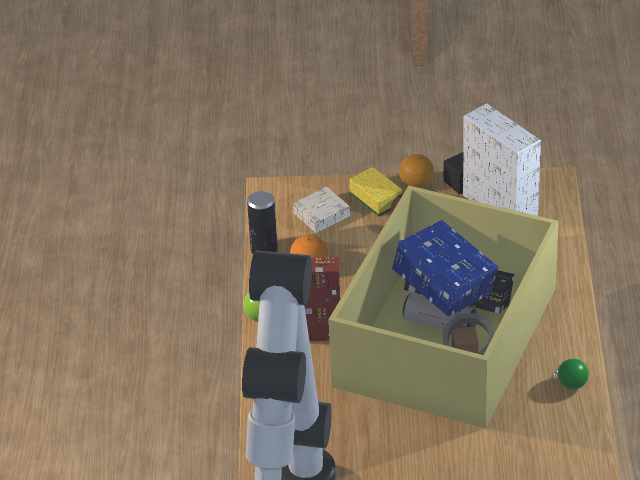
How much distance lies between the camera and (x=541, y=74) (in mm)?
6007

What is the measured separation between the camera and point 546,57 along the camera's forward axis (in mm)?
6064

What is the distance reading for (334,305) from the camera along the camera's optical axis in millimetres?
4162

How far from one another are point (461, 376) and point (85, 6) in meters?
2.676

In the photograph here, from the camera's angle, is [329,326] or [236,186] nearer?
[329,326]

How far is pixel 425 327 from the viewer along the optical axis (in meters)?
4.235

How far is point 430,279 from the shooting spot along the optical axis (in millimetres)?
4143

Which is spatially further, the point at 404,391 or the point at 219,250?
the point at 219,250

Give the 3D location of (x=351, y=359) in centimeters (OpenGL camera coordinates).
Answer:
(5.7, -21.6, -405.9)

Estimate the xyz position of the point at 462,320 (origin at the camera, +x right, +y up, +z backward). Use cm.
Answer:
(26.3, -14.9, -415.1)

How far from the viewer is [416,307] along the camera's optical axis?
4210 millimetres

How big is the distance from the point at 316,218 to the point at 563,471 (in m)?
0.799

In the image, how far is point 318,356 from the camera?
13.747 ft

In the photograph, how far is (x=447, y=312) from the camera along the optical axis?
4141 millimetres

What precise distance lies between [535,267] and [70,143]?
6.756 feet

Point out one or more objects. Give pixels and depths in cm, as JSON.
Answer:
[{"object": "sponge", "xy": [374, 190], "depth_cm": 448.8}]

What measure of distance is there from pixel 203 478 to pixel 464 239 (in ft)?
3.437

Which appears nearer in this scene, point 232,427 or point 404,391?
point 404,391
